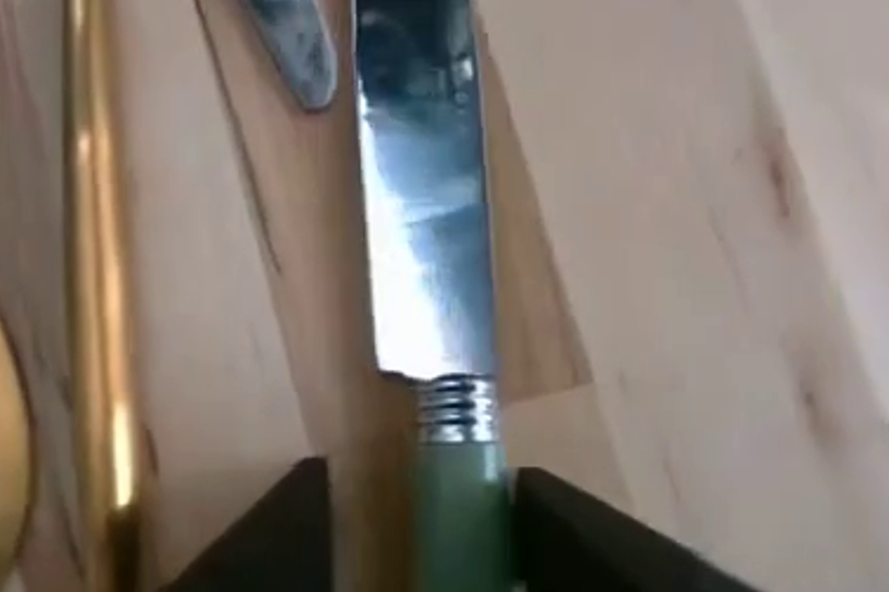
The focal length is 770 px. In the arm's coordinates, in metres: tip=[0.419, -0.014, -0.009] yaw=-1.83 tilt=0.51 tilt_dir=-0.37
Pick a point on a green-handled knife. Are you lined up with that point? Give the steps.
Green-handled knife: at (427, 340)
Going straight down, the gripper lands at: (443, 492)
Offset right in the picture ≈ -0.003 m
Offset up in the picture ≈ 0.020 m
Picture right, in the arm's axes = (cos(yaw), sin(yaw)) = (cos(-1.83), sin(-1.83)) = (-0.256, -0.967)
Picture up, in the arm's axes = (-sin(yaw), cos(yaw)) = (0.967, -0.256)
Move = offset right × picture right + offset up × picture up = -0.003 × (-0.256, -0.967) + 0.020 × (0.967, -0.256) = (0.020, -0.002) m
Goal = tip + move = (0.419, -0.014) + (0.020, -0.002) = (0.439, -0.016) m
Distance to move = √(0.020² + (-0.002)²) = 0.02010 m
Lined up (within 0.02 m)? 0.02010 ≥ 0.02, so no
